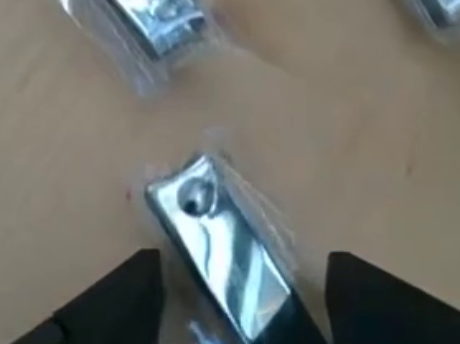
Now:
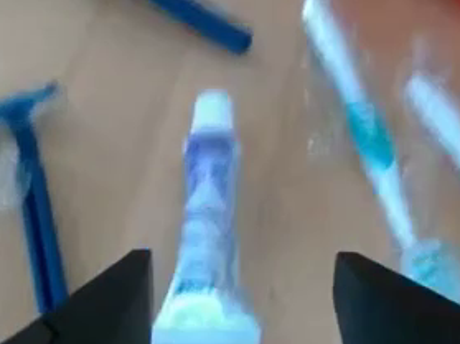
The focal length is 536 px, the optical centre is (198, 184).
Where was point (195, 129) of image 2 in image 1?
out of view
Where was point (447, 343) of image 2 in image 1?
on the gripper
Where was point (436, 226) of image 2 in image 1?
out of view
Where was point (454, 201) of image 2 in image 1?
out of view
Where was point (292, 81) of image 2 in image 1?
out of view
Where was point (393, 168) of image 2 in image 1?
out of view
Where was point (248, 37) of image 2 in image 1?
out of view
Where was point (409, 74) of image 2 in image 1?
out of view
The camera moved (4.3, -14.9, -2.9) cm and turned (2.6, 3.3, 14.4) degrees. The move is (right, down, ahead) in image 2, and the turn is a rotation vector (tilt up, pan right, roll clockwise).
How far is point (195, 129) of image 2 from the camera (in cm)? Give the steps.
Same point in image 1: out of view, so can't triangulate
Depth ≈ 20.1 cm
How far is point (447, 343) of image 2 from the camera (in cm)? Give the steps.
Same point in image 1: it moves with the camera, so can't triangulate
Depth ≈ 6.8 cm
